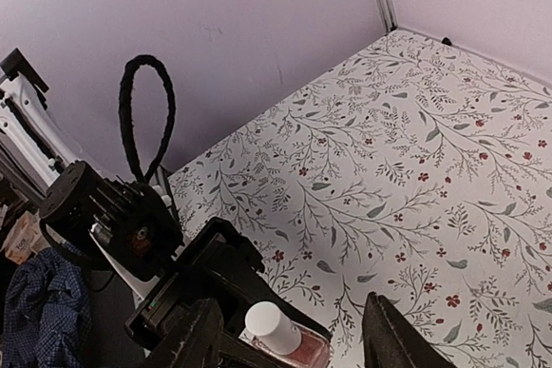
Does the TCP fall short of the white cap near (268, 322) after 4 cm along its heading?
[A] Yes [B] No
[B]
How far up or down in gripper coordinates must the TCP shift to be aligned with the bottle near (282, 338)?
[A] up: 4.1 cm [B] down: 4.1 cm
[B]
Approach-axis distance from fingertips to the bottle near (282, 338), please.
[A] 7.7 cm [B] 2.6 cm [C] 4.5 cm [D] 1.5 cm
[D]
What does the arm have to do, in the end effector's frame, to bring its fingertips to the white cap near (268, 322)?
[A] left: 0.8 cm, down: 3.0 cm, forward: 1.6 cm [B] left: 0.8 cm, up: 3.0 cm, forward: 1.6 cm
[A]
